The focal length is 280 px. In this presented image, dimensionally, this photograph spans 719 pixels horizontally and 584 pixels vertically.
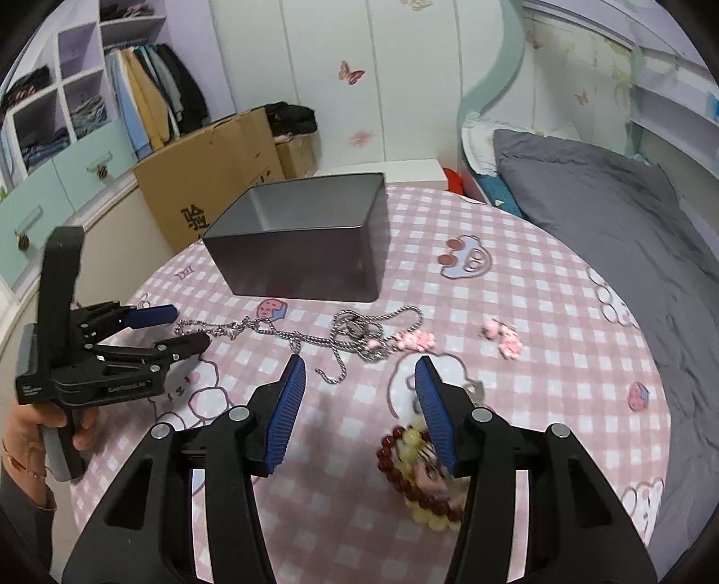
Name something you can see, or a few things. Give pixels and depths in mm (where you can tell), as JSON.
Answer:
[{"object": "grey metal box", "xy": [310, 243], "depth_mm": 182}, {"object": "silver chain necklace", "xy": [233, 330]}, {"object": "cardboard box", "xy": [216, 179], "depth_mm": 708}, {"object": "pink checked cloth", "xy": [561, 360], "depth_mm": 148}, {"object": "twisted silver chain", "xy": [359, 337]}]

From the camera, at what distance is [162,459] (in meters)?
0.049

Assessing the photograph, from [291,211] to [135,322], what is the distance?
17.8 centimetres

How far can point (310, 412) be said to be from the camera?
0.156 meters

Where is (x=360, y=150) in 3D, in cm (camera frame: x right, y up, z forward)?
(1.1, 72.7, 129.0)

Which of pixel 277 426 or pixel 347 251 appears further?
pixel 347 251

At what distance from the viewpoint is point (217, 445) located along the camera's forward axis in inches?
2.37

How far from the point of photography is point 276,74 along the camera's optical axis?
1000 millimetres

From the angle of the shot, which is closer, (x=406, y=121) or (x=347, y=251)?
(x=347, y=251)

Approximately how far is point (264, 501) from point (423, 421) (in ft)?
0.339

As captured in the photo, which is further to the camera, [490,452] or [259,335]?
[259,335]

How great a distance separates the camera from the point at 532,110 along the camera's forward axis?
37.85 inches

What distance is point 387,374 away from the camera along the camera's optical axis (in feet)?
0.551

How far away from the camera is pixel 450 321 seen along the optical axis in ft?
0.619

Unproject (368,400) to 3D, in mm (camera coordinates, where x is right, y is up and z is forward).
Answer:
(6, -65, 157)

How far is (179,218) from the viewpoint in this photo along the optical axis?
2.696 feet

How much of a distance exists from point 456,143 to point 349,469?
1.453 m

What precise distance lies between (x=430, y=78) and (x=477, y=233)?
1197 mm
